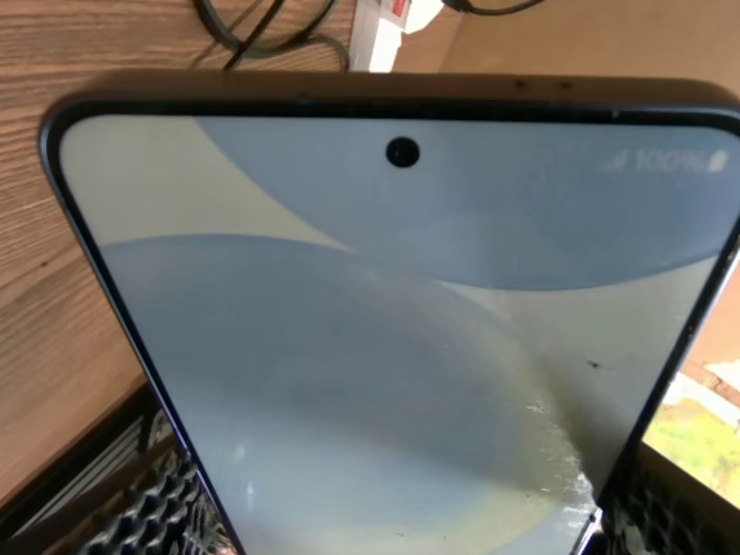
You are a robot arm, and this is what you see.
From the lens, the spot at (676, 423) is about 99.4 cm away.
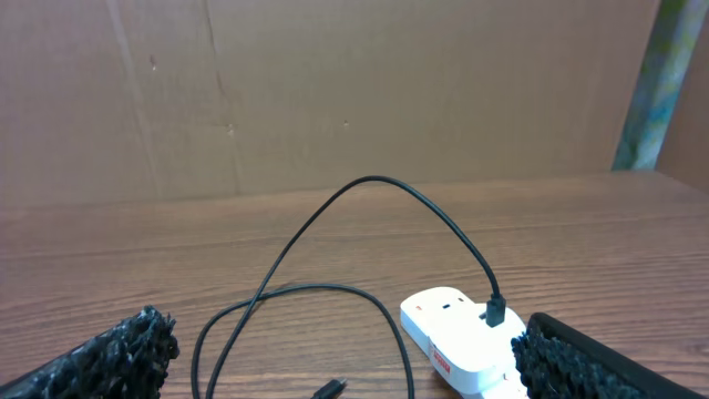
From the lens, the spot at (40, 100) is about 56.3 cm away.
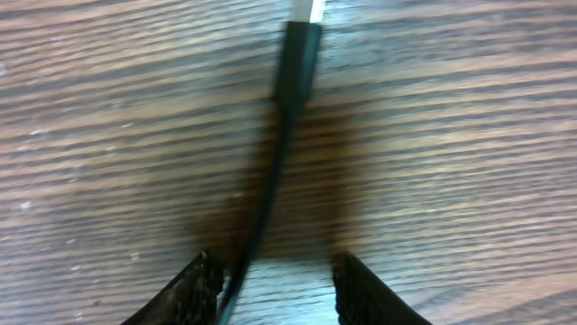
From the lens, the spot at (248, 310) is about 10.4 cm away.
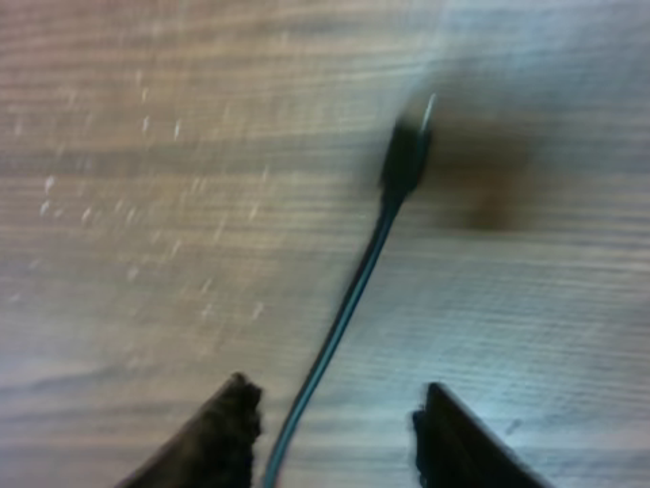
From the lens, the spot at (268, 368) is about 16.9 cm away.
